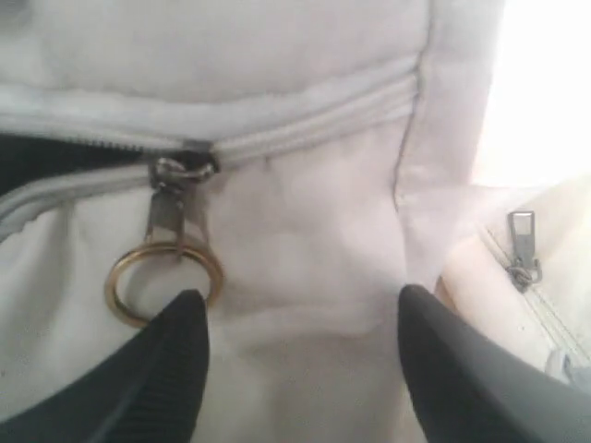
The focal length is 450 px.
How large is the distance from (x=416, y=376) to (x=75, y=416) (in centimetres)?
7.2

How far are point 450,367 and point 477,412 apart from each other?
0.013 metres

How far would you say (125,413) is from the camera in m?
0.069

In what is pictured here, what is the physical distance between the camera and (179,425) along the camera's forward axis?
0.097 m

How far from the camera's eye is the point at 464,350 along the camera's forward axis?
84 millimetres

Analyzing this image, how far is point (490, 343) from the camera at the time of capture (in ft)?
0.281

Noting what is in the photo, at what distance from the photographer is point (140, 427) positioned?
0.247ft

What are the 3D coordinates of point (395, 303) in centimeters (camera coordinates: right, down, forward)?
(3.0, 3.0, 13.7)

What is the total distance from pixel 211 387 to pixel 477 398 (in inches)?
3.18

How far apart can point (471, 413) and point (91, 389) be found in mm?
63

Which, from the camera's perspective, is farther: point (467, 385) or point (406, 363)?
point (406, 363)

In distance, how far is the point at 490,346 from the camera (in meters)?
0.086

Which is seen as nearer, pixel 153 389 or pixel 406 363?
pixel 153 389

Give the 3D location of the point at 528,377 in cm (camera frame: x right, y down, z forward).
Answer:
(3.8, 2.8, 7.5)

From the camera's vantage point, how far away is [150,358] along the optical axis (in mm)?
85

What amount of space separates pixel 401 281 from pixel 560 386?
0.064m

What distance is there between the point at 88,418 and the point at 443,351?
0.206 ft

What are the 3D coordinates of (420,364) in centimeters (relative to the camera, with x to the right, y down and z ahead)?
(2.8, 3.6, 10.3)

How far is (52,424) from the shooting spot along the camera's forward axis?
6.5 centimetres

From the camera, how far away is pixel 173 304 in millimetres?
108
